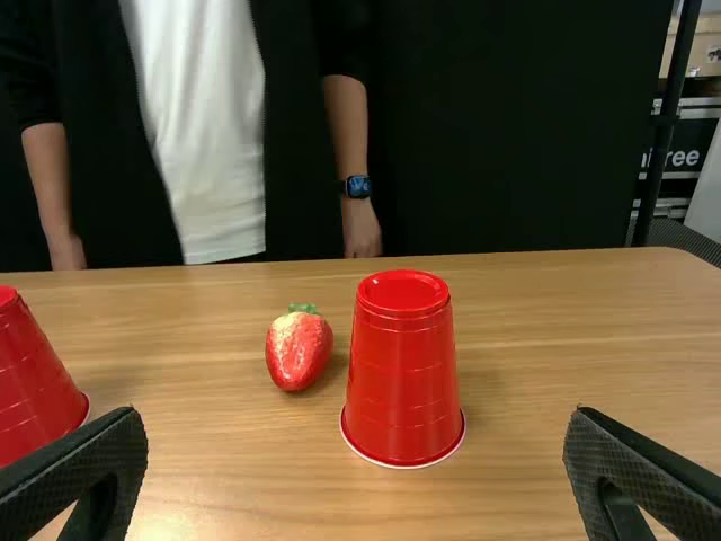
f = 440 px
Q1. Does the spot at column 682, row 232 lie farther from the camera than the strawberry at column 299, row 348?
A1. Yes.

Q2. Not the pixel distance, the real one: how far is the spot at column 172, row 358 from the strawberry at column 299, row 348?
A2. 15.1 cm.

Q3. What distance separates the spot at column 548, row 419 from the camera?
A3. 33.8 cm.

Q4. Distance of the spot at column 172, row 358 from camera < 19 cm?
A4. No.

